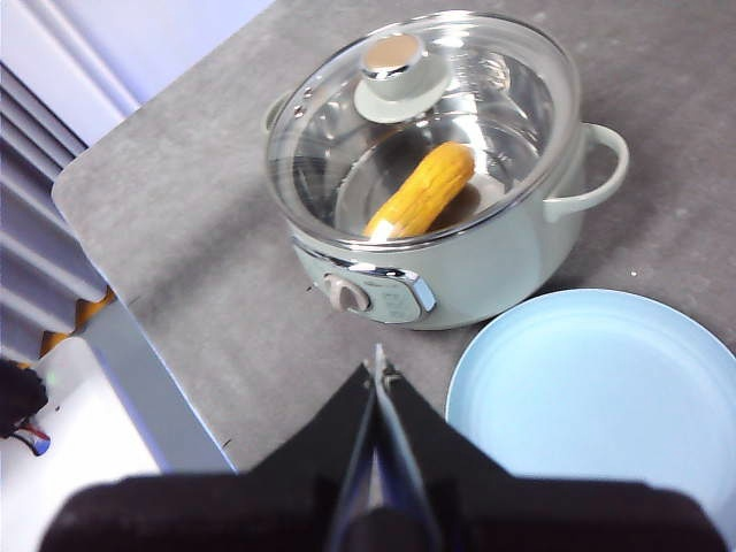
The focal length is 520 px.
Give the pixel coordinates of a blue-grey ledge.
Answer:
(150, 390)

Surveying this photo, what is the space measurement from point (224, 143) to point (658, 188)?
507 mm

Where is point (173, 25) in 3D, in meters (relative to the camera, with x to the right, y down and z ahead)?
(-0.494, -0.601, 1.260)

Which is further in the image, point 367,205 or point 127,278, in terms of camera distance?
point 127,278

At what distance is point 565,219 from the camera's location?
362mm

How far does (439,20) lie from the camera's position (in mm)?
421

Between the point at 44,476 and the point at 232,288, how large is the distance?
254mm

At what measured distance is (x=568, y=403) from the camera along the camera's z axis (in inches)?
14.79

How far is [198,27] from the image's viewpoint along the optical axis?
4.206 ft

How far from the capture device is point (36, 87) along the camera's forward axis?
1223 mm

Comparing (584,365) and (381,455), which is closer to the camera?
(381,455)

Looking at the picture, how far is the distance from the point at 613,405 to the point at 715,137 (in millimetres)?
272

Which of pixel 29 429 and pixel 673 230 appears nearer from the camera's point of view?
pixel 673 230

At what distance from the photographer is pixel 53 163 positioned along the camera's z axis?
1327 millimetres

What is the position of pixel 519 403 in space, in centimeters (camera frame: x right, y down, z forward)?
(10.5, 9.6, 38.6)

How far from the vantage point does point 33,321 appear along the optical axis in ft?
4.88

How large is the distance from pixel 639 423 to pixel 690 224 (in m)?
0.18

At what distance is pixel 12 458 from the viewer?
0.53 metres
